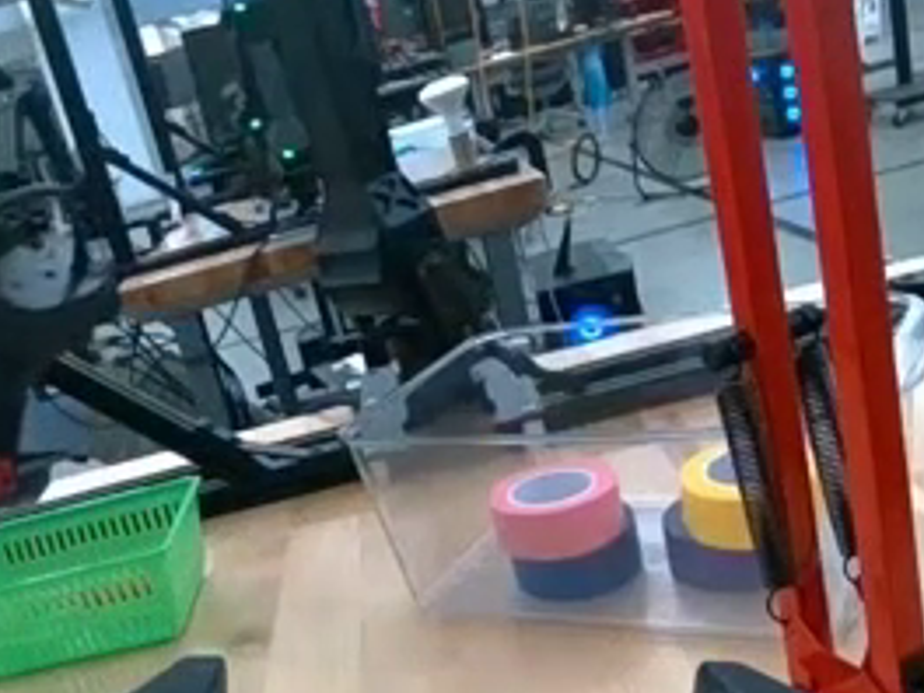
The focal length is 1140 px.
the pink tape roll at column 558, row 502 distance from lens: 47.8 cm
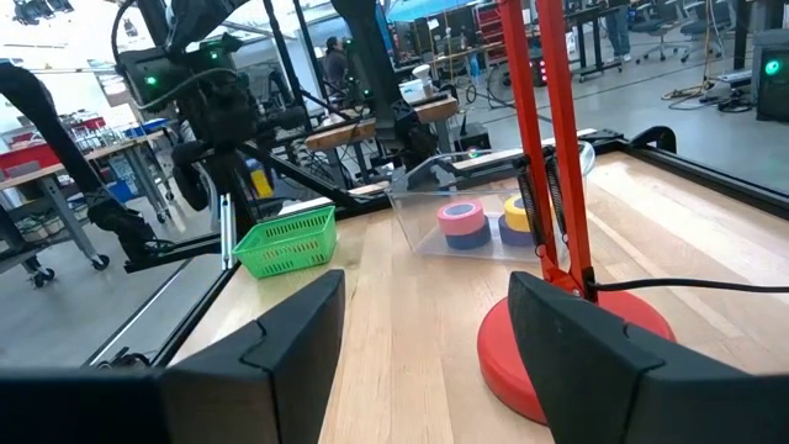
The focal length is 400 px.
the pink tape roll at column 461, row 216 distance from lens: 47.6 cm
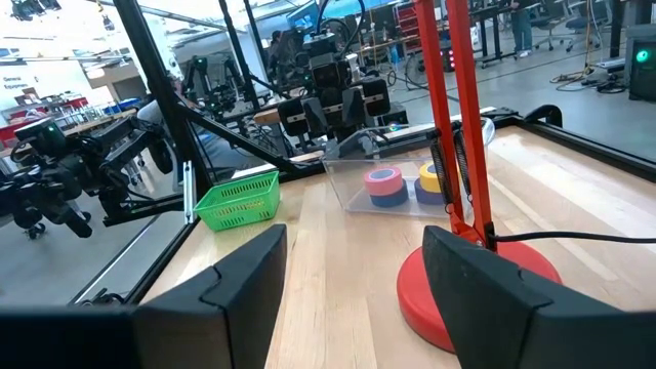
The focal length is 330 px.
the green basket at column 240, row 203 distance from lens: 59.7 cm
